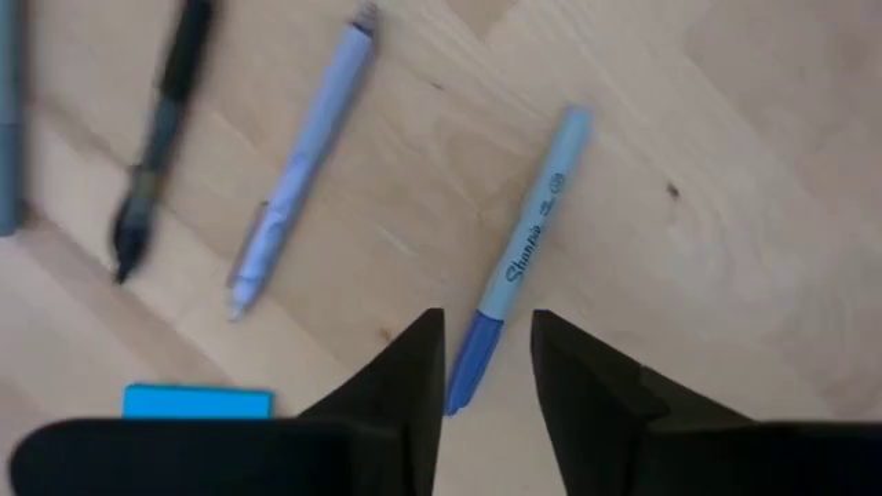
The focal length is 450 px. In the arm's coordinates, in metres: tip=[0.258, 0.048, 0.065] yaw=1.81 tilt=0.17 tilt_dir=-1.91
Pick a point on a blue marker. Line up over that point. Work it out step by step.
Blue marker: pixel (517, 269)
Going straight down, the gripper lands at: (495, 246)
Error right in the picture ≈ 0.009 m
Error up in the picture ≈ -0.006 m
Picture right, in the arm's axes = (cos(yaw), sin(yaw)) = (cos(1.81), sin(1.81)) = (-0.237, 0.972)
Picture up, in the arm's axes = (-sin(yaw), cos(yaw)) = (-0.972, -0.237)
Move = error right × picture right + error up × picture up = 0.009 × (-0.237, 0.972) + (-0.006) × (-0.972, -0.237) = (0.004, 0.010) m
New position = tip + move = (0.258, 0.048) + (0.004, 0.010) = (0.262, 0.058) m
Length of the move = √(0.004² + 0.010²) = 0.011 m
Lined up to begin with (within 0.02 m)? 0.011 < 0.02, so yes
